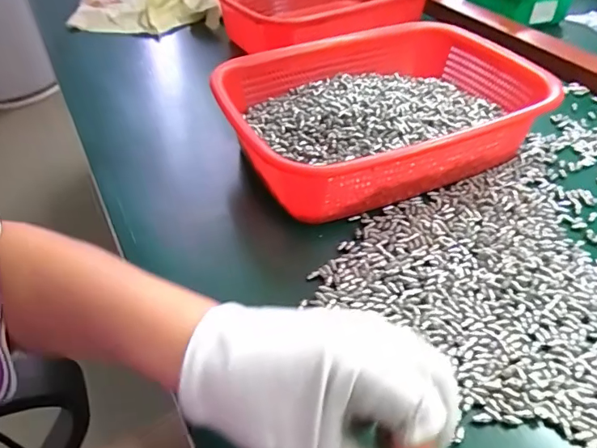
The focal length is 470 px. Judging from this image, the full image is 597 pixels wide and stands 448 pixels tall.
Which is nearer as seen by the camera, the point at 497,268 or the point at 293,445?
the point at 293,445

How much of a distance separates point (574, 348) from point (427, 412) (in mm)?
175

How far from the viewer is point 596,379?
0.284 metres

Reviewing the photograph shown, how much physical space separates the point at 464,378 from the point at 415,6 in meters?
0.528

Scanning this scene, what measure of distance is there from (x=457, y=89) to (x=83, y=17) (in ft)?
1.792

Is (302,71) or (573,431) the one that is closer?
(573,431)

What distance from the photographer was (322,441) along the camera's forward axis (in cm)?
19.2

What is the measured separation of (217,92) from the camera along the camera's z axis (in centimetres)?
37.9

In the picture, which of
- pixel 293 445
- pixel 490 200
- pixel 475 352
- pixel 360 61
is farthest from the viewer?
pixel 360 61

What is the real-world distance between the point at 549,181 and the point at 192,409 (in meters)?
0.373

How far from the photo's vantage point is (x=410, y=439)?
182 mm

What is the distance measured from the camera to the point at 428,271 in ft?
1.140

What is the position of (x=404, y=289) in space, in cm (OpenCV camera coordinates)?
(7.6, 4.7, 33.6)

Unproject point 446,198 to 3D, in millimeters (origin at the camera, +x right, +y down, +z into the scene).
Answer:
(129, -22, 407)

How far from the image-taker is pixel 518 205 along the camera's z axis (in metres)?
0.398

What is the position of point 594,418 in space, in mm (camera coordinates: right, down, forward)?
(168, 110, 267)

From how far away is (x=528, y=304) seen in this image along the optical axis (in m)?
0.325

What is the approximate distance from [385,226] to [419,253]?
1.49 inches

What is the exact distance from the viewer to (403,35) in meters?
0.516

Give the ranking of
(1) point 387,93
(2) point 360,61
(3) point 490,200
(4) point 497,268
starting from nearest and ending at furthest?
1. (4) point 497,268
2. (3) point 490,200
3. (1) point 387,93
4. (2) point 360,61

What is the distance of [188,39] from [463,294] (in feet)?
1.822

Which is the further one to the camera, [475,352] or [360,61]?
[360,61]

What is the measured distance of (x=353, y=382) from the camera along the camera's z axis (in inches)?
7.41
